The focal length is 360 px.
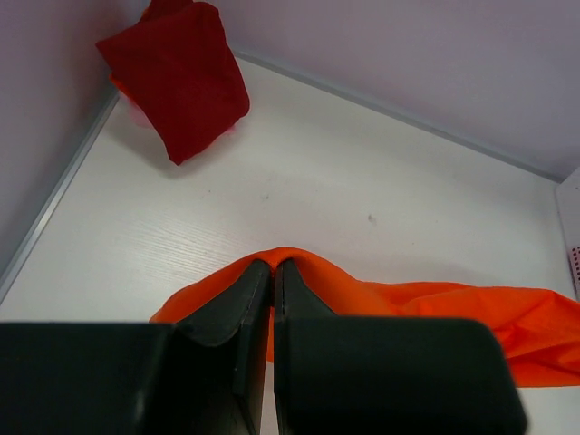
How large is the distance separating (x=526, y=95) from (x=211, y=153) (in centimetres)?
60.8

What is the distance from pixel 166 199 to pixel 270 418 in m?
0.348

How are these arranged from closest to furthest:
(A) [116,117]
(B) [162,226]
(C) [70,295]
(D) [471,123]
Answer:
(C) [70,295], (B) [162,226], (A) [116,117], (D) [471,123]

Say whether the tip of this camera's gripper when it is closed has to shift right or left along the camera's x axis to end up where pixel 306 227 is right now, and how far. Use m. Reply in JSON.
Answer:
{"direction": "right", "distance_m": 0.040}

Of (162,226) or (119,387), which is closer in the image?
(119,387)

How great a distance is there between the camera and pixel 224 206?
570 millimetres

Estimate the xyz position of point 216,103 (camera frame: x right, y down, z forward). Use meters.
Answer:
(-0.107, -0.182, 0.539)

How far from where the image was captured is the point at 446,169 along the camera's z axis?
736 millimetres

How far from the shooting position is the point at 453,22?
584 millimetres

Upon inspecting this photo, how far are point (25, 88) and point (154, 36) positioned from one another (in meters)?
0.168

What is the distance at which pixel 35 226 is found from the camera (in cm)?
48.9

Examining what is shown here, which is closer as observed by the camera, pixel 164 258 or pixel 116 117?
pixel 164 258

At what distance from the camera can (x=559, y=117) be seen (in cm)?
70.2

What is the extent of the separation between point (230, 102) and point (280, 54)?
0.226 metres

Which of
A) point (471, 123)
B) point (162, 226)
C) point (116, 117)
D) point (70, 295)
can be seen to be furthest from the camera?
point (471, 123)

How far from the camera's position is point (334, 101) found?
726 millimetres

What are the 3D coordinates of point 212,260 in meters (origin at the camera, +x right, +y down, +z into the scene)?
(-0.111, 0.056, 0.531)

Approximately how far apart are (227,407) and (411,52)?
720mm

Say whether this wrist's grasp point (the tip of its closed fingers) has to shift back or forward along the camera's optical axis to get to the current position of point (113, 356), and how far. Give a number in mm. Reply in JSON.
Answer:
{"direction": "back", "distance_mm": 117}

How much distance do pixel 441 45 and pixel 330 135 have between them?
0.817ft

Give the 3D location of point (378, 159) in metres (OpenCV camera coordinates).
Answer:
(0.181, -0.124, 0.695)

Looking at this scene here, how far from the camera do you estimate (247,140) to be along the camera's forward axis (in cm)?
63.0

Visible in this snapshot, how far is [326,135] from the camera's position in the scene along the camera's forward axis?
2.243 ft

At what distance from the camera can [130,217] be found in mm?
523

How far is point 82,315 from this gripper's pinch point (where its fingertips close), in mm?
416

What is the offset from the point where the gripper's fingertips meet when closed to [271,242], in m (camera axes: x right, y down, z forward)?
(-0.018, 0.014, 0.418)

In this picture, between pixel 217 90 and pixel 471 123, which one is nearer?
pixel 217 90
